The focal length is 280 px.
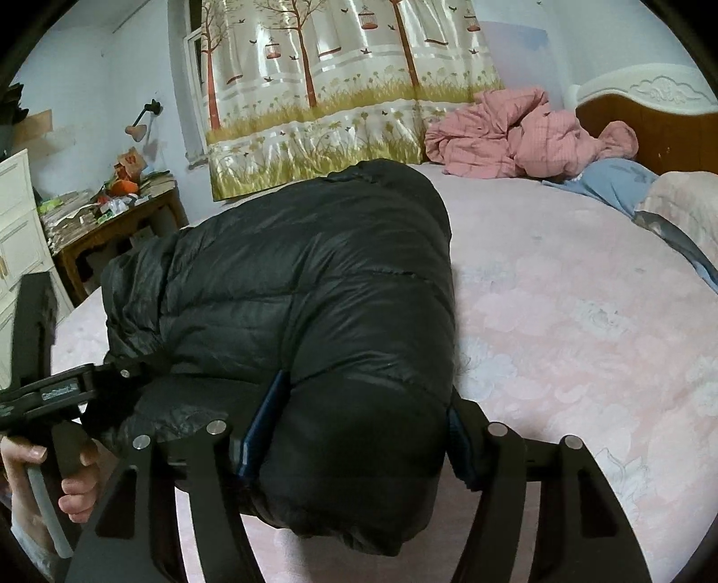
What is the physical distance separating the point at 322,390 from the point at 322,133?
1.37 m

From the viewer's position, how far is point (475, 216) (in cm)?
47.2

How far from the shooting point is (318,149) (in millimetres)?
1202

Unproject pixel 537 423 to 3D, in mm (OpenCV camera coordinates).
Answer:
(108, 72, 129)

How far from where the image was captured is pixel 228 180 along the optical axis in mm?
1212

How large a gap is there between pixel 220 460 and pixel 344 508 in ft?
0.13

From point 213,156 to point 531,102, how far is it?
57.37 inches

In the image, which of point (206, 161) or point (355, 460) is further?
point (206, 161)

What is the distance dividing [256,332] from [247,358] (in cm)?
1.9

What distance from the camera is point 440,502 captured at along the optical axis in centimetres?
11.0

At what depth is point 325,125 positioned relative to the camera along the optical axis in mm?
1130

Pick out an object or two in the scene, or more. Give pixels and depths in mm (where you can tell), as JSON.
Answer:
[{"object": "headboard", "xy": [651, 112]}, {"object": "pink quilt", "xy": [516, 130], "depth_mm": 698}]

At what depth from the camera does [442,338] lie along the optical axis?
4.63 inches

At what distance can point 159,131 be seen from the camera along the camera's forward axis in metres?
1.19

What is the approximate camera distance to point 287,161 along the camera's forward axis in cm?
123.3

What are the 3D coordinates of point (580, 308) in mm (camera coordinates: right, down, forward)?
(213, 5, 203)

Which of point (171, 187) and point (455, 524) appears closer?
point (455, 524)

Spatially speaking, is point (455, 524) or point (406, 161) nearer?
point (455, 524)
